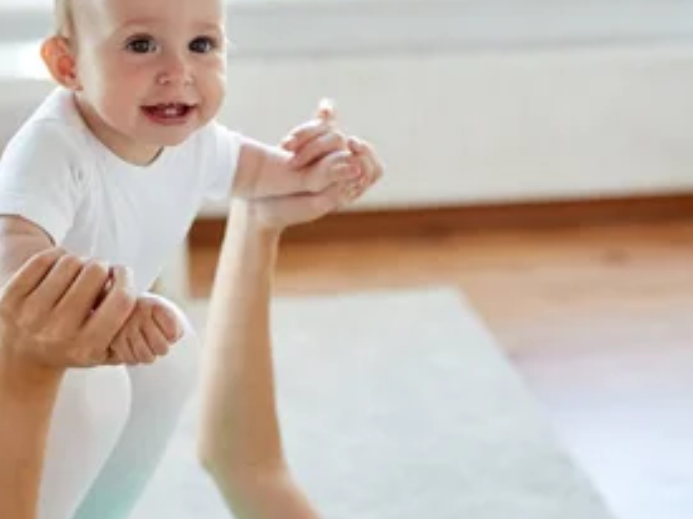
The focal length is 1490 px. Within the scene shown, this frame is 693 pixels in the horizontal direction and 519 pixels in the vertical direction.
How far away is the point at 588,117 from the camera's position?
358cm

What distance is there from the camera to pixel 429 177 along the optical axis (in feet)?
11.6

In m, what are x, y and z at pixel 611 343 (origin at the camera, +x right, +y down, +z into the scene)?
(0.51, 0.16, 2.94)

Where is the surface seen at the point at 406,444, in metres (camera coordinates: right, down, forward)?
(0.10, 0.31, 2.48)

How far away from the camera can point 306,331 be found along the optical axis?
296 cm

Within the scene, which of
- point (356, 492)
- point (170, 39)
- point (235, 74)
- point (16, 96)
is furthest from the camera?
point (235, 74)

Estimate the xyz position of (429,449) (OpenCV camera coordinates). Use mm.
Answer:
(135, 311, 2460)

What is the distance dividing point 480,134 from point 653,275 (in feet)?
1.74

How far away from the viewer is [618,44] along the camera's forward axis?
3601mm

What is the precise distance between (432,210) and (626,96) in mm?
536

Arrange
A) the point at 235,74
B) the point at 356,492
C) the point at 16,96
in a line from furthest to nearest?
the point at 235,74 > the point at 16,96 > the point at 356,492

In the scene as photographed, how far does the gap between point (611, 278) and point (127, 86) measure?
2.19m

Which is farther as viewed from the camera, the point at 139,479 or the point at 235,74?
the point at 235,74

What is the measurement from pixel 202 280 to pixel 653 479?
1215 mm

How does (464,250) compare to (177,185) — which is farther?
(464,250)

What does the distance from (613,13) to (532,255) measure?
0.62 metres

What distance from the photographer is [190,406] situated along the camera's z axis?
264 centimetres

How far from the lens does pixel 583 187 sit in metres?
3.64

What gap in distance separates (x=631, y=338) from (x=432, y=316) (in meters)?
0.39

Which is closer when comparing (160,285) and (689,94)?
(160,285)

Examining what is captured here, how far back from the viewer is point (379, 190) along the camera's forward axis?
139 inches

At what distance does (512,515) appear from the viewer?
88.3 inches

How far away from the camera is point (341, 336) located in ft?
9.65
